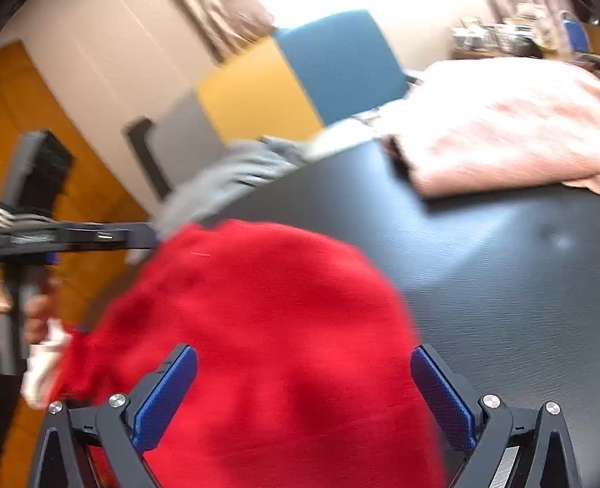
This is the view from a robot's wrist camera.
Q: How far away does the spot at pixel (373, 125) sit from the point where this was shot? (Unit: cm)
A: 66.0 cm
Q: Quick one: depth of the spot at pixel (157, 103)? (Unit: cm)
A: 109.6 cm
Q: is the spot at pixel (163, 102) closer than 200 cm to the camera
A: yes
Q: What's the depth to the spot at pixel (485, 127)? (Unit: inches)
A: 8.8 in
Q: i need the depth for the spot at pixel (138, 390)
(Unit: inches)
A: 2.7 in
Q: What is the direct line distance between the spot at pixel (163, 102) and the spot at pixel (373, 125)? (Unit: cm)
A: 113.0 cm
